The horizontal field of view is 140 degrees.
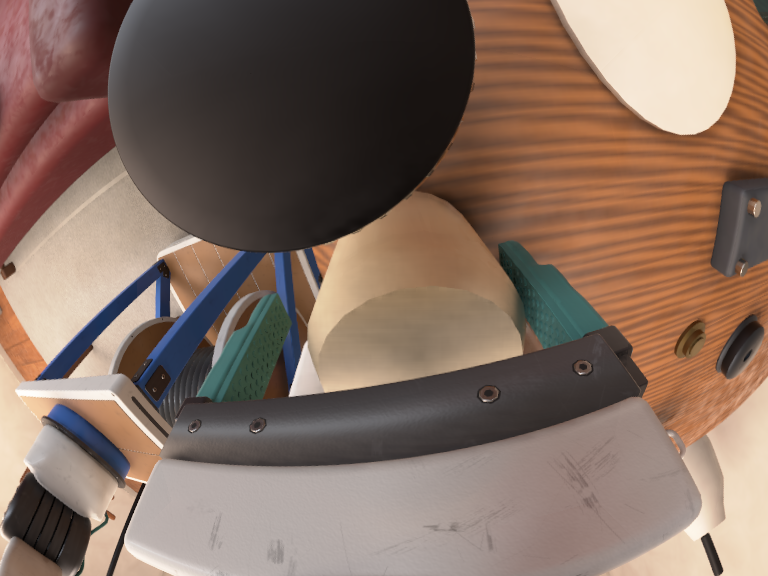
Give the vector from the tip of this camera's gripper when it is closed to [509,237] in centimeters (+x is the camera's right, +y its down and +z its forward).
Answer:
(7.8, -3.1, 3.6)

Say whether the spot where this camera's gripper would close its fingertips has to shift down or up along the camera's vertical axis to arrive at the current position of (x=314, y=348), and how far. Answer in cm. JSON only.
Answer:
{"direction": "down", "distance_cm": 2.3}

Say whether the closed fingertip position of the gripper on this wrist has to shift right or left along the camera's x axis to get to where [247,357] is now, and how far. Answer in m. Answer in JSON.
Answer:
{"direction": "left", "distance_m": 0.056}

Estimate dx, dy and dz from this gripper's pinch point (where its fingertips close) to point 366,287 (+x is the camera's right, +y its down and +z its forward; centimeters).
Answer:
(-0.8, 0.1, -5.6)

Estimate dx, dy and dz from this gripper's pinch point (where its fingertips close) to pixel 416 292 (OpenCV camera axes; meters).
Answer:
(0.008, 0.003, -0.060)

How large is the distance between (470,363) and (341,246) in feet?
0.246

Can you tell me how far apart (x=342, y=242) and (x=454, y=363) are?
7.6cm

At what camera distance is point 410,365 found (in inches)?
4.23

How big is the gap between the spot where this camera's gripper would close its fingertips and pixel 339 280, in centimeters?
5.0

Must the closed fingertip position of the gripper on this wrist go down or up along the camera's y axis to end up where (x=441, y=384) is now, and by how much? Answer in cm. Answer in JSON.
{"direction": "down", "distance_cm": 2.1}

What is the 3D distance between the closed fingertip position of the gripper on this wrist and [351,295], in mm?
55

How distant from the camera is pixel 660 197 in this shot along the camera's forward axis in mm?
167

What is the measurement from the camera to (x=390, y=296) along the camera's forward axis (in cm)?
9.4

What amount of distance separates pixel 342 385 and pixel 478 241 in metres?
0.080

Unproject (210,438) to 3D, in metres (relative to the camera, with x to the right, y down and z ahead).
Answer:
(-0.041, 0.036, 0.061)

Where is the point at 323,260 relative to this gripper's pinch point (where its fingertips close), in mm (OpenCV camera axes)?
(-43, -17, 56)

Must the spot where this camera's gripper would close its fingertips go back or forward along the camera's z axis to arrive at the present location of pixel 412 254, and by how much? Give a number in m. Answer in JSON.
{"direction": "back", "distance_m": 0.053}

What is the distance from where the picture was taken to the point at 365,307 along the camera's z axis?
95 millimetres

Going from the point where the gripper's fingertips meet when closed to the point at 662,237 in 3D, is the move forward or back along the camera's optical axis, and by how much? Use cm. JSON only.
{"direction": "forward", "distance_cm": 3.0}

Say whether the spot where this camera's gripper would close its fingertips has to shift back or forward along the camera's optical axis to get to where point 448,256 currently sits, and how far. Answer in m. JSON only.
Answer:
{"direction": "back", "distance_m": 0.053}
